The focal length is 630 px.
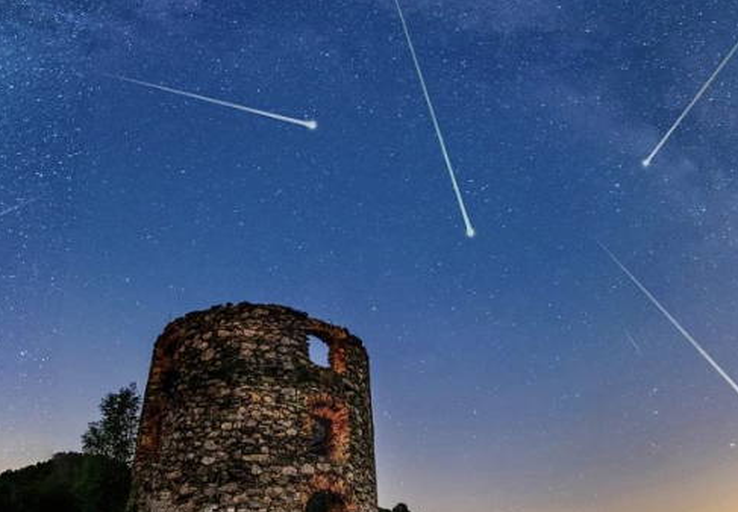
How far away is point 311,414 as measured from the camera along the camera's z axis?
1546 cm

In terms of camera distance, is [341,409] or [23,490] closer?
[341,409]

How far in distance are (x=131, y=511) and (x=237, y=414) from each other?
13.7 ft

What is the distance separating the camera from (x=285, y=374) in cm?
1540

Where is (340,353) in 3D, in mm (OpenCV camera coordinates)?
(-849, 2786, 17111)

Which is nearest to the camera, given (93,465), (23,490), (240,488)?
(240,488)

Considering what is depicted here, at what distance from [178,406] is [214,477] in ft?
7.20

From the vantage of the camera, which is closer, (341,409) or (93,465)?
(341,409)

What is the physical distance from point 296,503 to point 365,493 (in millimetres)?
2549

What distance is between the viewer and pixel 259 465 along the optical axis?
46.5 feet

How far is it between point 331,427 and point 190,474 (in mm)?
3608

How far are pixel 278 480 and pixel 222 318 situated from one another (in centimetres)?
426

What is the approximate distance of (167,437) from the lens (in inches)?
601

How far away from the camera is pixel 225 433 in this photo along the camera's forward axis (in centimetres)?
1444

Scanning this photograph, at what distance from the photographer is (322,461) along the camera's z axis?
15.1 metres

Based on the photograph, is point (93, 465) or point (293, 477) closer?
point (293, 477)

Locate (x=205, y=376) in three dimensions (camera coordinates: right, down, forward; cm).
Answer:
(-409, 311, 1529)

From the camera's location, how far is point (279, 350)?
15689 mm

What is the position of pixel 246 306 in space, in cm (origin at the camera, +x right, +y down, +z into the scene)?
(-321, 144, 1605)

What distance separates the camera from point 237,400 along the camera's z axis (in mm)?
14741

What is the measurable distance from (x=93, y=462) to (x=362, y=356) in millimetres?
30902

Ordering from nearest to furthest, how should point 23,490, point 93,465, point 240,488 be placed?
point 240,488 → point 93,465 → point 23,490

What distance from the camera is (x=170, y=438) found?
15.2m
